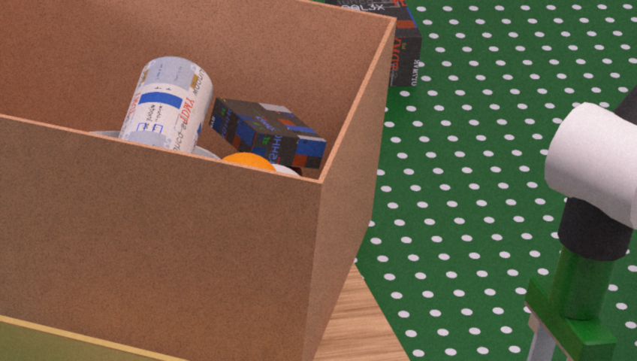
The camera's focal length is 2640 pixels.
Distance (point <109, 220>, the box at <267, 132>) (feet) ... 0.6
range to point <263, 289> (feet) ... 7.3
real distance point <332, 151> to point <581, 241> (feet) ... 0.8
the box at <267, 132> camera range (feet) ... 7.7
